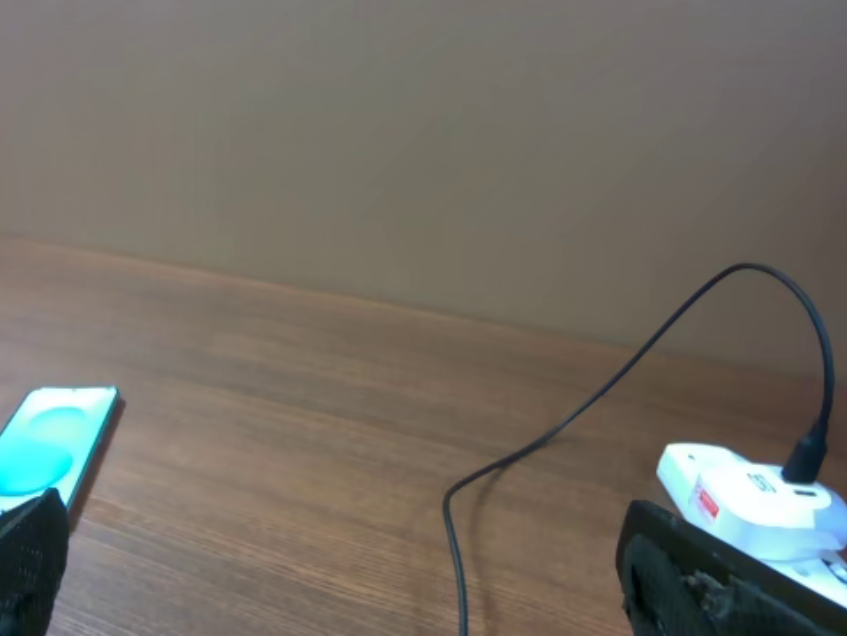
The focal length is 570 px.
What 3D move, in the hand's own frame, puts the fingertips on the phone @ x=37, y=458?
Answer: Left: 20.0 centimetres / down: 16.6 centimetres / forward: 22.4 centimetres
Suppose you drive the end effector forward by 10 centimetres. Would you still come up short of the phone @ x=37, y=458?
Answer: Yes
